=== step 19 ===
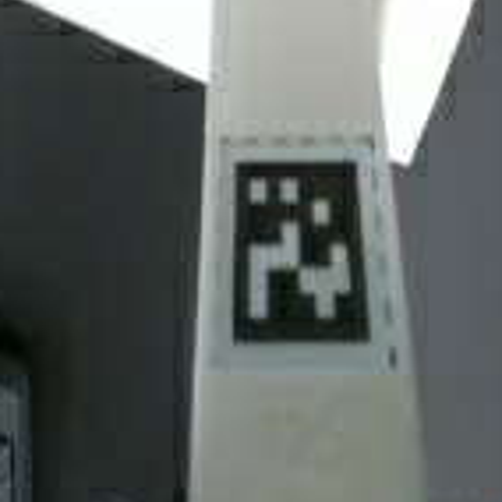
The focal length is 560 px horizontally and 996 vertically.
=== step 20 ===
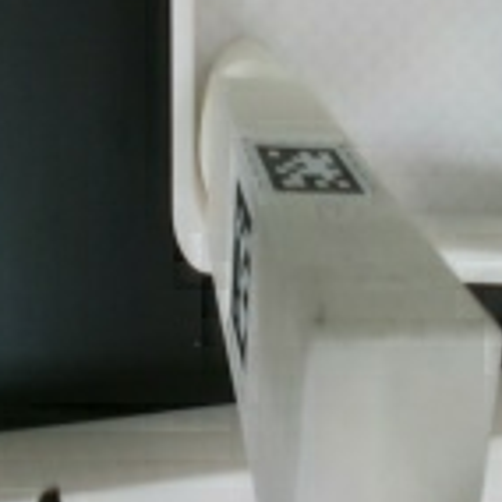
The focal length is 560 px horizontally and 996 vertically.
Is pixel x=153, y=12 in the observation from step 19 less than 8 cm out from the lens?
No
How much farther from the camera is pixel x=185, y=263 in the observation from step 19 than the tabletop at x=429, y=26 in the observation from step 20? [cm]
4.5 cm
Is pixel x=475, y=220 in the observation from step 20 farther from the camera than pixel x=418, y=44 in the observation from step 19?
Yes
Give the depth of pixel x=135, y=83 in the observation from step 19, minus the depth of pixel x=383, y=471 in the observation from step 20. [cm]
13.3 cm
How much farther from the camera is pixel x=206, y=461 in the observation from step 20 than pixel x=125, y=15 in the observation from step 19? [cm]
4.6 cm
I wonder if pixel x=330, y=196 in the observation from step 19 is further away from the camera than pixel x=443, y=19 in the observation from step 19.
No
